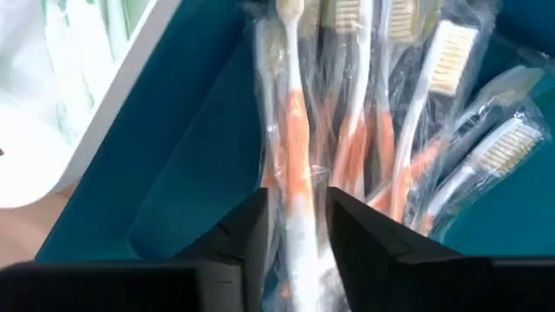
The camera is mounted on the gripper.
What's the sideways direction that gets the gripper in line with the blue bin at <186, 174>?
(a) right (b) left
b
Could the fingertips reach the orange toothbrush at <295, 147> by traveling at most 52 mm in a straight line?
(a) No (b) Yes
b
